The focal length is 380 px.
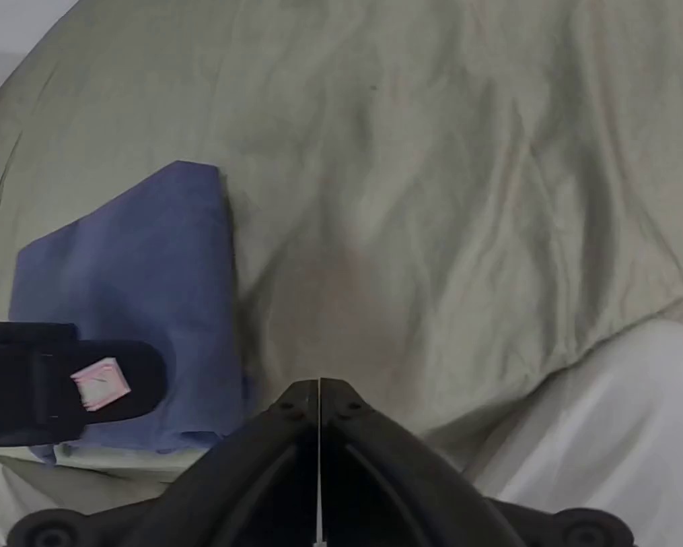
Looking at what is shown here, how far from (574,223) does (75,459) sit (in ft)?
1.216

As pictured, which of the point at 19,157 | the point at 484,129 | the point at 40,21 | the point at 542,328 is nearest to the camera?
the point at 542,328

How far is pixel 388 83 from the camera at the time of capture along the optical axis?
227 mm

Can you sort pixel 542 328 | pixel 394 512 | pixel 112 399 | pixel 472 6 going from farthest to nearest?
pixel 472 6 > pixel 542 328 > pixel 112 399 > pixel 394 512

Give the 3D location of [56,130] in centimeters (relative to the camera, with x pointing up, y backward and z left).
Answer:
(19.2, -41.3, 40.2)

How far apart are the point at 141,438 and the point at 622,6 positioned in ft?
1.360

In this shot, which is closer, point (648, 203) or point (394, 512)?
point (394, 512)

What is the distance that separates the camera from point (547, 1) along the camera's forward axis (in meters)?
0.202

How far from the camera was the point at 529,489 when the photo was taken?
5.49 inches

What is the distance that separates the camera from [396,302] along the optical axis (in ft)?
0.617

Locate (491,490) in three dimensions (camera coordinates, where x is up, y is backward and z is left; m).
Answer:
(-0.097, -0.147, -0.067)

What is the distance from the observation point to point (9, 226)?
1.270 ft

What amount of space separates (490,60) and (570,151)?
0.082 meters

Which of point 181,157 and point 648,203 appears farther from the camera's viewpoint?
point 181,157

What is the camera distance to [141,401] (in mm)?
152

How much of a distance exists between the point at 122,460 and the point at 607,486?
278 millimetres

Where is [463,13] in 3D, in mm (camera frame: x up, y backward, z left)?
(183, -224, -92)

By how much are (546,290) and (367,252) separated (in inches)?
3.62

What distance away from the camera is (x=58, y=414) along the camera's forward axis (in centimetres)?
12.0

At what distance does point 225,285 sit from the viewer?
0.210 m

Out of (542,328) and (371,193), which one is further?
(371,193)

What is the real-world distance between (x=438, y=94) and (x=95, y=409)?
246 mm

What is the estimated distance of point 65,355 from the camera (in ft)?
0.413
